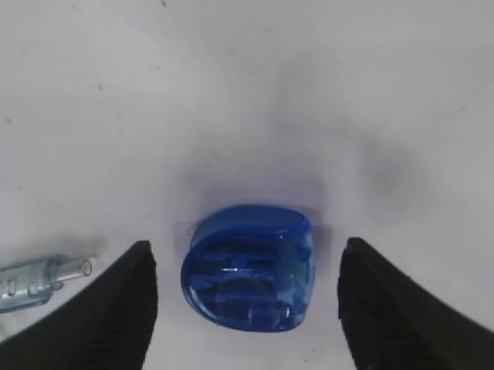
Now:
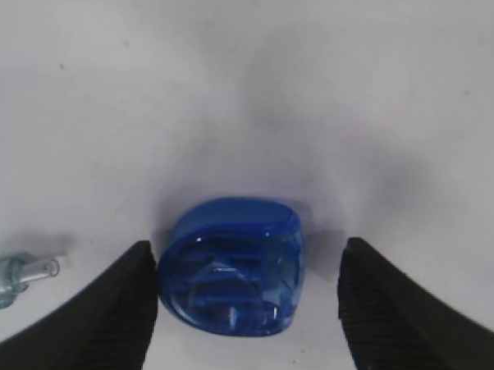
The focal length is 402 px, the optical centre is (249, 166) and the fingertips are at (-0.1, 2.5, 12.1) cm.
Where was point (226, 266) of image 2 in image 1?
[244, 266]
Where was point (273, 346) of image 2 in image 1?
[288, 342]
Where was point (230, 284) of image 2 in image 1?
[247, 283]
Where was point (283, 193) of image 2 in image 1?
[295, 199]
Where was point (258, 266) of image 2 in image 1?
[273, 266]
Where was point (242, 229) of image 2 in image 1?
[258, 232]
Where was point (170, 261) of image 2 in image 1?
[192, 261]
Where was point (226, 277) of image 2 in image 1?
[244, 276]
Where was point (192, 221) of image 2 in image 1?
[212, 226]
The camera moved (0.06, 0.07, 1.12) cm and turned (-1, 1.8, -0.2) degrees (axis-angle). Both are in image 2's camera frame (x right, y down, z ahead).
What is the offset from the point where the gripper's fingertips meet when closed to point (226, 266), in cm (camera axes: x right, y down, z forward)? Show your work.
Match in image 1: (244, 266)
Lens distortion: small
Without the rotation = (244, 266) rotated by (1, -1.8, 0.2) degrees = (231, 259)
Parallax in y = 259 − 266 = -7 px, too small to triangulate
Estimated depth ≈ 10.8 cm
Right of the camera = (x − centre x) × depth / focal length = (226 − 249) × 10.8 / 402 = -0.6 cm
Down from the camera = (y − centre y) × depth / focal length = (266 − 166) × 10.8 / 402 = 2.7 cm
Offset = (right, down, depth) − fingertips = (-0.6, 2.7, 10.8) − (-0.1, 2.5, 12.1) = (-0.5, 0.2, -1.3) cm
Between the fingers? yes
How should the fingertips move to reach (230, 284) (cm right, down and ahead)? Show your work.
Match in image 1: (247, 283)
Lens distortion: small, but the point shifts too little to triangulate reliably
Estimated depth ≈ 11.0 cm
Right of the camera = (x − centre x) × depth / focal length = (230 − 249) × 11.0 / 402 = -0.5 cm
Down from the camera = (y − centre y) × depth / focal length = (284 − 166) × 11.0 / 402 = 3.2 cm
Offset = (right, down, depth) − fingertips = (-0.5, 3.2, 11.0) − (-0.1, 2.5, 12.1) = (-0.4, 0.7, -1.1) cm
Between the fingers? yes
